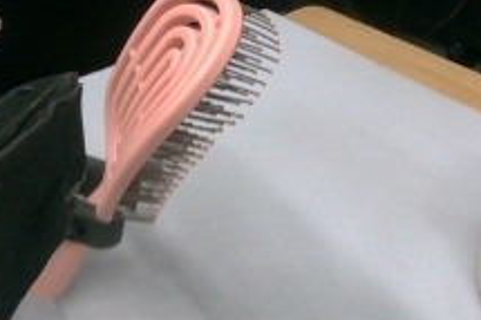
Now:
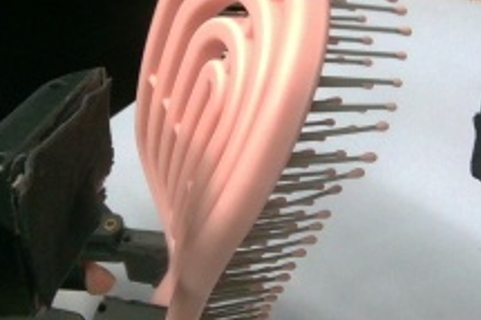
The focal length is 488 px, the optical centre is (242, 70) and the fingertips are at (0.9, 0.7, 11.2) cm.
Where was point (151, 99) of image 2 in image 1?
[127, 64]
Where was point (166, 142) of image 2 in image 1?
[130, 92]
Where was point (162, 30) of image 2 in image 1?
[147, 25]
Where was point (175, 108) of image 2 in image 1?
[143, 72]
